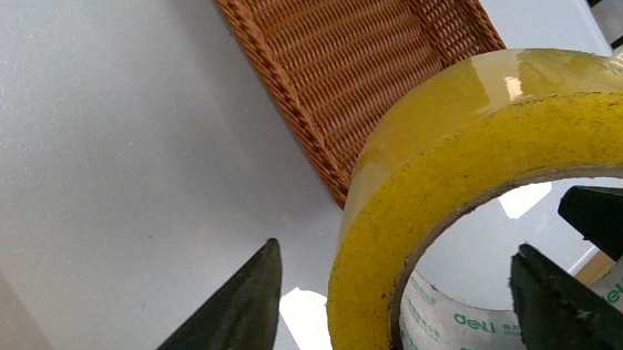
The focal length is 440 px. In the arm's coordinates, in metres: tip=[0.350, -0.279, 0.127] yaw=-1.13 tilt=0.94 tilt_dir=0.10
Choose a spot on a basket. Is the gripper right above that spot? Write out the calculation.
Basket: at (334, 16)
Where the gripper would land: (392, 257)
Offset right in the image: about 0.088 m, ignoring height (the point only appears left of the landing spot because of the viewpoint)
Offset up in the image: about 0.281 m
Image right, in the arm's axes = (cos(yaw), sin(yaw)) = (cos(-1.13), sin(-1.13)) = (0.427, -0.904)
Image up, in the arm's axes = (-sin(yaw), cos(yaw)) = (0.904, 0.427)
Move = offset right * image right + offset up * image up = 0.088 * (0.427, -0.904) + 0.281 * (0.904, 0.427) = (0.292, 0.040) m
Goal = tip + move = (0.350, -0.279) + (0.292, 0.040) = (0.642, -0.239) m
Distance to move = sqrt(0.292^2 + 0.040^2) = 0.295 m
Lined up (within 0.02 m)? 0.295 >= 0.02, so no
